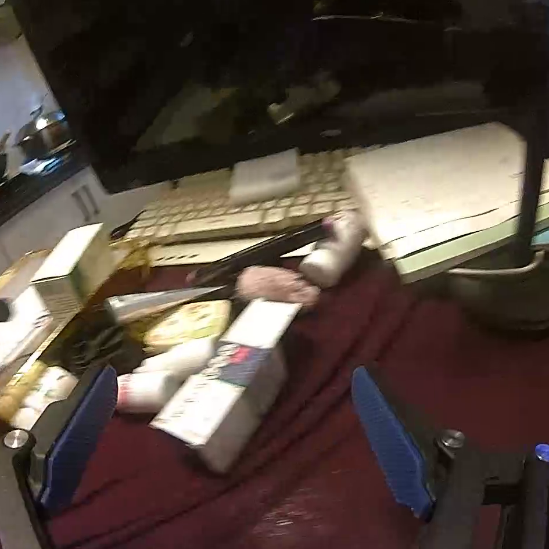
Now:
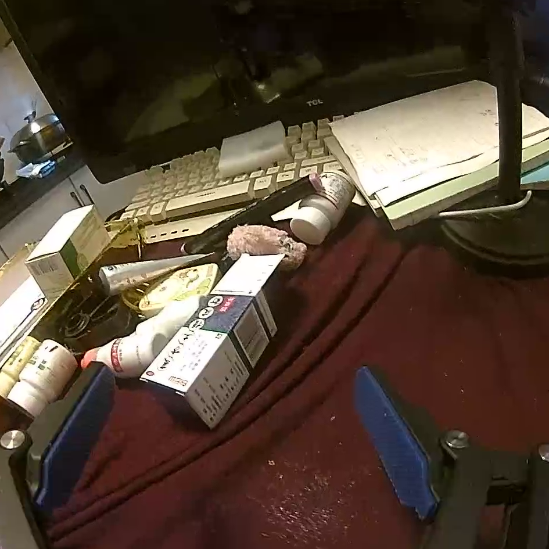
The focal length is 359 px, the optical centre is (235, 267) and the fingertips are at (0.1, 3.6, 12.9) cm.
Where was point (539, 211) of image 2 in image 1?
[547, 273]
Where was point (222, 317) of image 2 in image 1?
[236, 368]
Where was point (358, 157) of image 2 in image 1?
[374, 201]
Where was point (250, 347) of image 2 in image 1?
[262, 396]
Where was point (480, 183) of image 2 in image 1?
[493, 242]
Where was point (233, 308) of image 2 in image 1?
[248, 360]
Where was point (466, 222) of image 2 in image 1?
[477, 280]
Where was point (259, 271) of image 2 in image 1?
[274, 323]
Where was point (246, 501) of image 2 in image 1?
[255, 541]
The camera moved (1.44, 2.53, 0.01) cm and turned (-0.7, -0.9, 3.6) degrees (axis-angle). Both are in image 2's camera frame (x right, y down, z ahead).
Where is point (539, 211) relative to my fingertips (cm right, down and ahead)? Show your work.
Match in image 1: (547, 273)
Lens distortion: too large to triangulate
Depth ≈ 17.1 cm
Right of the camera ≈ 20.1 cm
Down from the camera ≈ -3.7 cm
Offset = (right, down, depth) − fingertips = (20.1, -3.7, 17.1) − (0.1, 3.6, 12.9) = (20.0, -7.3, 4.2) cm
Between the fingers? no
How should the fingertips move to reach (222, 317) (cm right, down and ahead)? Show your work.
Match in image 1: (236, 368)
Lens distortion: small
With the camera's turn undone = (236, 368) rotated by (0.7, 0.9, -3.6) degrees = (248, 363)
Parallax in y = 363 − 317 = 46 px
Pixels from centre = 363 − 267 = 96 px
Depth = (focal length × move down − pixels from centre × move ahead) ÷ parallax = (359 × 2.53 − 96 × 0.01) ÷ 46 = (908.27 − 0.96) ÷ 46 = 907.31 ÷ 46 = 19.7 cm
Right of the camera = (x − centre x) × depth ÷ focal length = (222 − 235) × 19.7 ÷ 359 = -0.7 cm
Down from the camera = (y − centre y) × depth ÷ focal length = (317 − 267) × 19.7 ÷ 359 = 2.7 cm
Offset = (right, down, depth) − fingertips = (-0.7, 2.7, 19.7) − (0.1, 3.6, 12.9) = (-0.8, -0.9, 6.8) cm
Between the fingers? no
